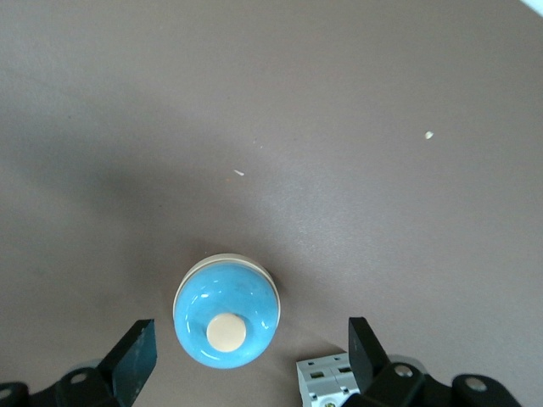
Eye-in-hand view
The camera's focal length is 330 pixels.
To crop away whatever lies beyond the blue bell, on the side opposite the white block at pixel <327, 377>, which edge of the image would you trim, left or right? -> left
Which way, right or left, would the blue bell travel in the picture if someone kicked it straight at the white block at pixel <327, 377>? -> right
